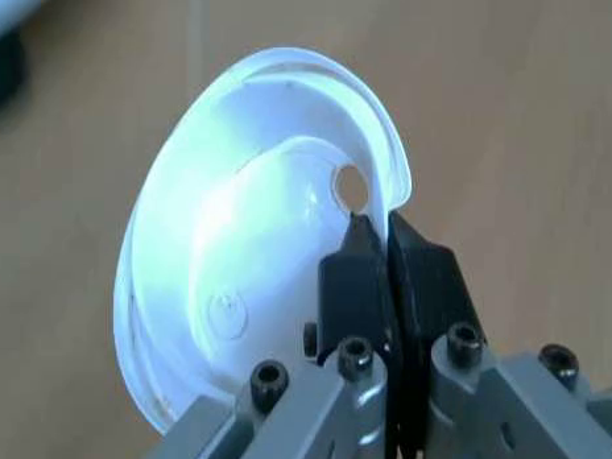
the white round lid near (244, 271) range from camera (cm) = 16
point (607, 1) distance to camera (cm) = 36
point (111, 431) distance from lens (cm) = 26
nearest to cam (point (483, 38)|point (265, 228)) = point (265, 228)
point (598, 12) depth (from camera) (cm) = 36
point (164, 343) observed depth (cm) = 15
Euclidean the white round lid near (244, 271)–point (111, 431) (cm) = 16
